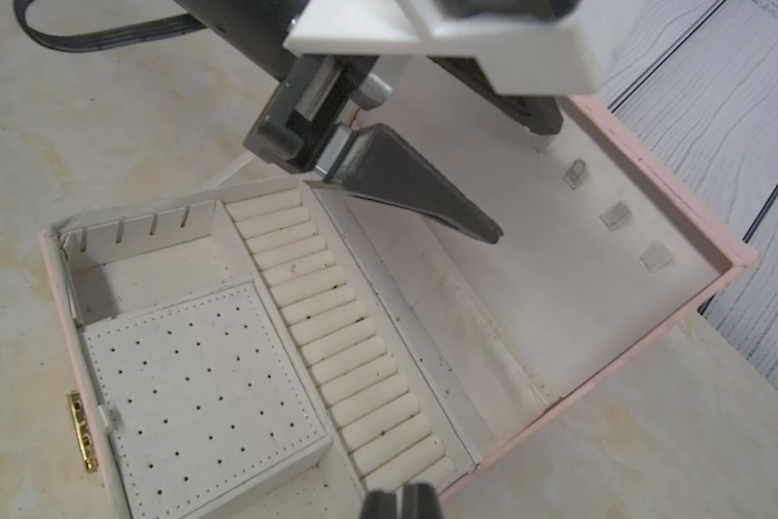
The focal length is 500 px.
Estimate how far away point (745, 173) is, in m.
0.493
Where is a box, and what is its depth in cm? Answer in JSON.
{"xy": [315, 351], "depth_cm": 31.8}
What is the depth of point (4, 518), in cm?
26.0
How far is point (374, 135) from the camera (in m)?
0.171
